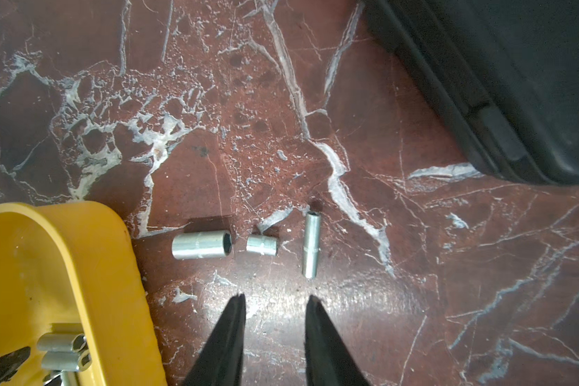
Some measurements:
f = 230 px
Gust hitting the box @ (18, 259) on its centre-facing side: would it move right or left in the photo?
left

Which image half, left or right, should the arm drop a lid in so it is on the other side from the part of the flat black case @ (521, 60)?
left

